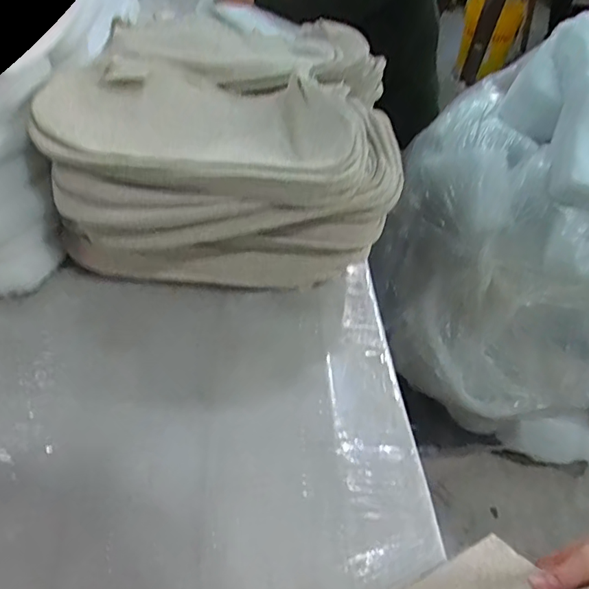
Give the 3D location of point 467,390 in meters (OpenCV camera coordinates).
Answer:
(0.425, 0.236, 1.277)

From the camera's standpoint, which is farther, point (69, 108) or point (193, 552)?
point (69, 108)

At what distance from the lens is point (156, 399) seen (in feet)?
2.262

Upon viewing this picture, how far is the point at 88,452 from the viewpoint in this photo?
632mm

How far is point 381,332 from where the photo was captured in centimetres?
81.4

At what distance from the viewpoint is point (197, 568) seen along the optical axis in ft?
1.827

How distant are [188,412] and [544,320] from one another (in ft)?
2.884

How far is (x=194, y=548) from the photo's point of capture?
0.570 metres

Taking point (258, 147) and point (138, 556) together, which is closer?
point (138, 556)

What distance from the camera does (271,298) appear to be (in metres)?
0.816

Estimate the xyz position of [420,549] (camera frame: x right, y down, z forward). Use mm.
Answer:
(141, 286, 580)

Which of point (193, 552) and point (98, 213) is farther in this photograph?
point (98, 213)

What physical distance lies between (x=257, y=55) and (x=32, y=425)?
83.6 cm

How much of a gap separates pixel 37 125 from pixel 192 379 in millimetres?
393

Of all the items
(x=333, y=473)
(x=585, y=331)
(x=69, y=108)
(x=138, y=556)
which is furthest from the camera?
(x=585, y=331)

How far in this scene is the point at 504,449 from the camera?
1.397 meters

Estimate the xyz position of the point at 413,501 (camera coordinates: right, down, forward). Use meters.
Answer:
(0.143, 0.248, 0.621)

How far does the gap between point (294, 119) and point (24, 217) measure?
417 millimetres

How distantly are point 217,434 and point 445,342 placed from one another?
0.786 metres

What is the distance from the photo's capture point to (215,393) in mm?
710

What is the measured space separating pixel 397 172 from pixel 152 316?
16.94 inches

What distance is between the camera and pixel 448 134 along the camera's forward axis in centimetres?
130.5

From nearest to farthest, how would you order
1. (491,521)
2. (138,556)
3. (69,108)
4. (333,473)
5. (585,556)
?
1. (585,556)
2. (138,556)
3. (333,473)
4. (69,108)
5. (491,521)
